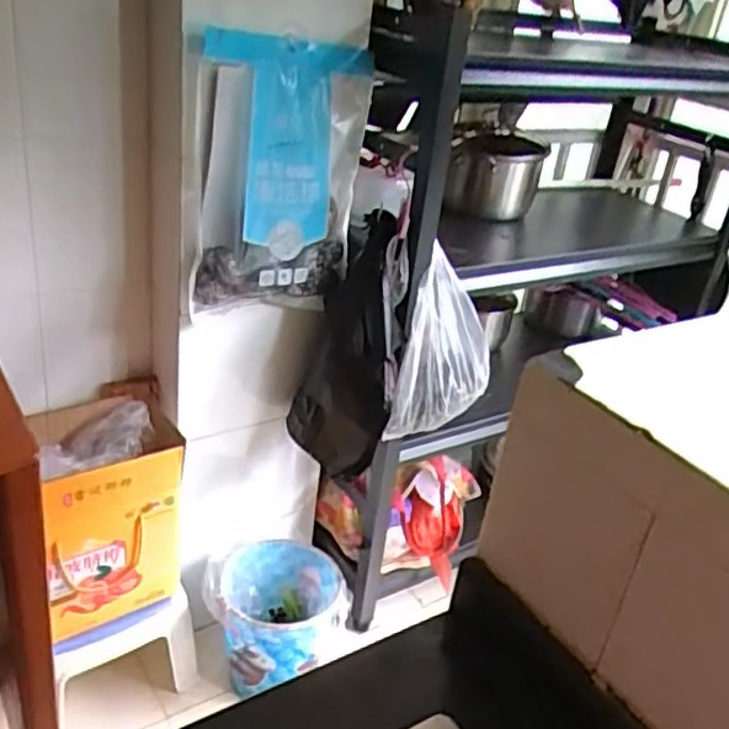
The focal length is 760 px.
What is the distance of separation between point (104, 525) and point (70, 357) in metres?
0.318

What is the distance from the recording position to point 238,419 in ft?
4.540

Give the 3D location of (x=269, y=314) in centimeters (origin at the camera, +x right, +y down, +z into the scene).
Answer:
(-16.0, -8.3, 128.0)

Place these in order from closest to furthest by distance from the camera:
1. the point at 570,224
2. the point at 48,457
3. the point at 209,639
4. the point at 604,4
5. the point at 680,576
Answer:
the point at 680,576
the point at 48,457
the point at 209,639
the point at 604,4
the point at 570,224

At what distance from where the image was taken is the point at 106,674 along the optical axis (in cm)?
133.5

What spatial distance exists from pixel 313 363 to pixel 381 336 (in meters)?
0.144

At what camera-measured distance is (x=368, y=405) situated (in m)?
1.295

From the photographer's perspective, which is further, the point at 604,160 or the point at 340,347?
the point at 604,160

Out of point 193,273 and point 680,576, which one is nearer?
point 680,576

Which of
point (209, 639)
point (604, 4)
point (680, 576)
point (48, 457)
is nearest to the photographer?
point (680, 576)

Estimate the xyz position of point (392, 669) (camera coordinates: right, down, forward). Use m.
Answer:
(0.023, 0.250, 0.627)

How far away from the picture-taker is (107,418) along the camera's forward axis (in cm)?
127.1

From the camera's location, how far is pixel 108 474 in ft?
3.741

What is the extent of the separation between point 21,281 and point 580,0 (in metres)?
1.426

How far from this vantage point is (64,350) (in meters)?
1.317

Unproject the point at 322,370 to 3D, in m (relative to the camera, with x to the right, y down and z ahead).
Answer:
(-0.074, 0.010, 1.328)

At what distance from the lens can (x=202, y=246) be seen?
1.233 m

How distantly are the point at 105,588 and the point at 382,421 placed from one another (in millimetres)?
522

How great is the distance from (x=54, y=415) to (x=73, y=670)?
0.426 m

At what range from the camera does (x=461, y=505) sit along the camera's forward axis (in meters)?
1.612

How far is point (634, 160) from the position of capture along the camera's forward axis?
6.993 feet

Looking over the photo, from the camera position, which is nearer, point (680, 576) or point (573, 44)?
point (680, 576)

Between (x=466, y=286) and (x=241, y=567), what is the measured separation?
2.262 ft
